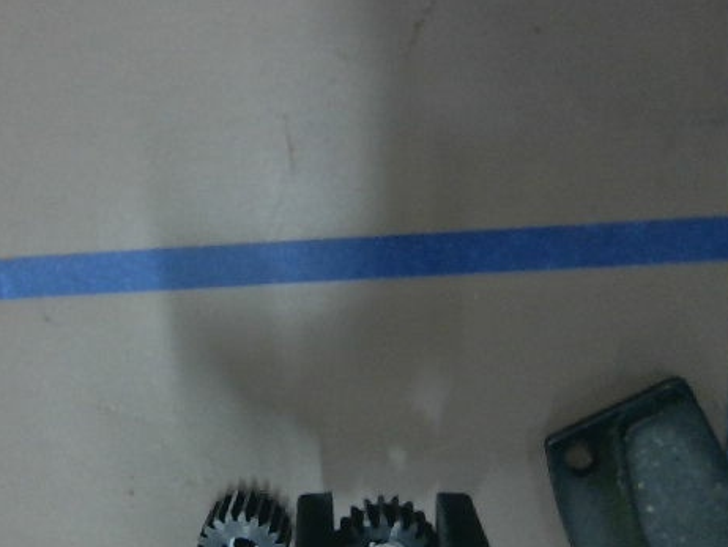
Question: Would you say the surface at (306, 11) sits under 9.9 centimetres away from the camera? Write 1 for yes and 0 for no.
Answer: 0

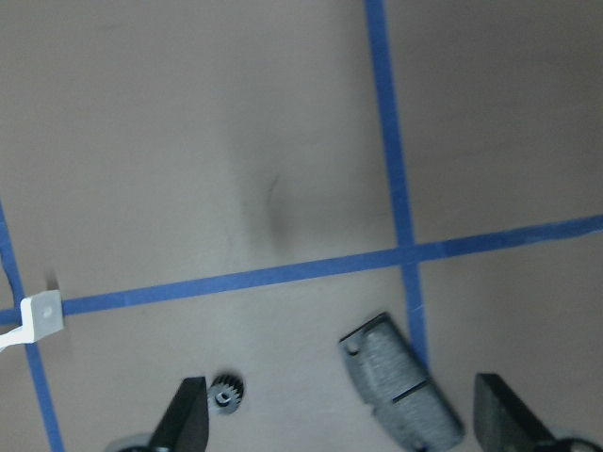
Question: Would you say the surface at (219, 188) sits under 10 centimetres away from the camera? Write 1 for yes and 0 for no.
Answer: 0

